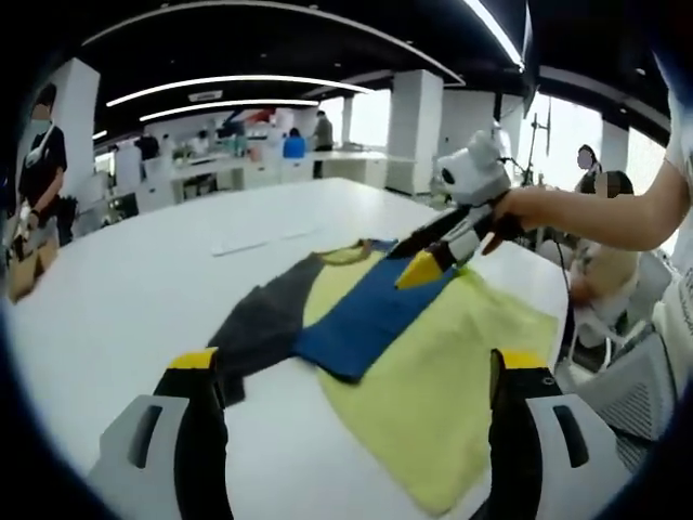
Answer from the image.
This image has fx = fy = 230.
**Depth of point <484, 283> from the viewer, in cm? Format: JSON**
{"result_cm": 39}

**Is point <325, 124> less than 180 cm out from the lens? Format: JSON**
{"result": false}

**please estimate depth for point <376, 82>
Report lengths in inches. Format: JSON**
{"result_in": 176}

